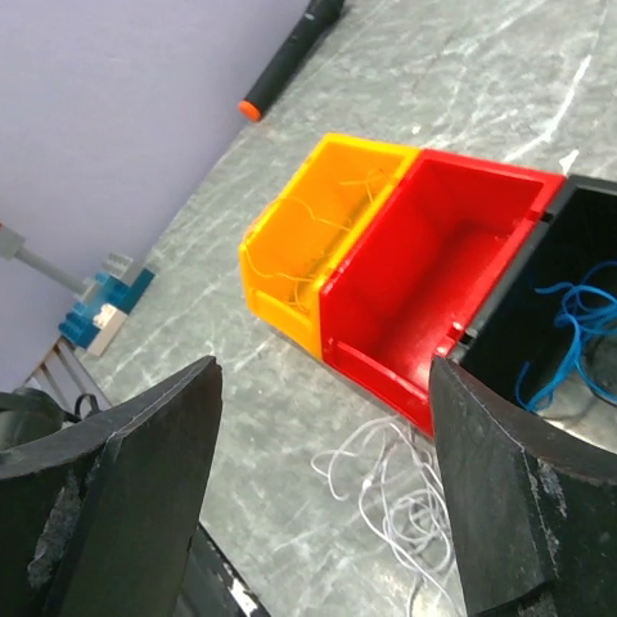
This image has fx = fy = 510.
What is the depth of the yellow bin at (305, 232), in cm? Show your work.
Actual span ≈ 18.0 cm
Edge pixels: (270, 323), (358, 139)
Span in the image = √((358 − 270)² + (323 − 139)²) = 204 px
Depth = focal length × actual span / span in the image = 510 × 18.0 / 204 = 45.0 cm
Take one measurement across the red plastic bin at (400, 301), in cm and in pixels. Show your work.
Actual span ≈ 18.0 cm
Edge pixels: (364, 386), (482, 160)
Span in the image = √((482 − 364)² + (386 − 160)²) = 255 px
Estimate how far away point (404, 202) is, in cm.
38.8
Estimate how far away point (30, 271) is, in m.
0.667
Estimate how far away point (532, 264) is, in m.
0.298
